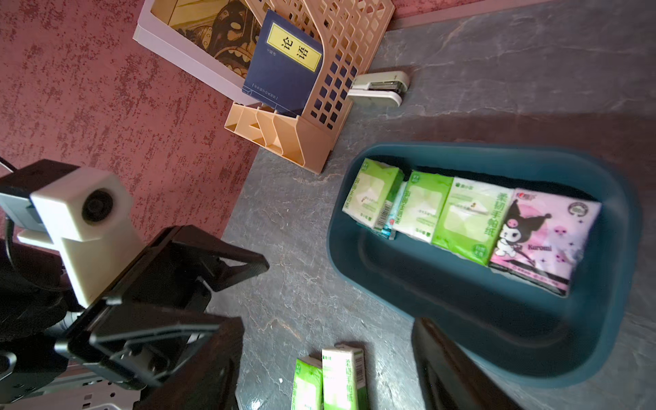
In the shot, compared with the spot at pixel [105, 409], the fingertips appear higher.
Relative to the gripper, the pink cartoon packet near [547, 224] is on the right.
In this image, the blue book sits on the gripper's left.
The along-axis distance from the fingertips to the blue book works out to 40 cm.
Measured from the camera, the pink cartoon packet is 19 cm away.
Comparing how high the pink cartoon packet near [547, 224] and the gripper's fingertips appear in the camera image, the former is higher.
